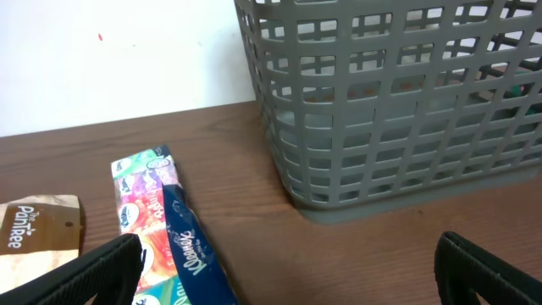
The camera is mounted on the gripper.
[request] how far left right up down to get on the long Kleenex tissue pack
Round it.
[reply] Left by 7cm; down by 10cm.
[request] The tan Pantree pouch sideways from the fingers: how far? Round it.
[reply] Left by 26cm.
[request] How far back from the lens is the long Kleenex tissue pack? Round it.
[reply] 20cm.
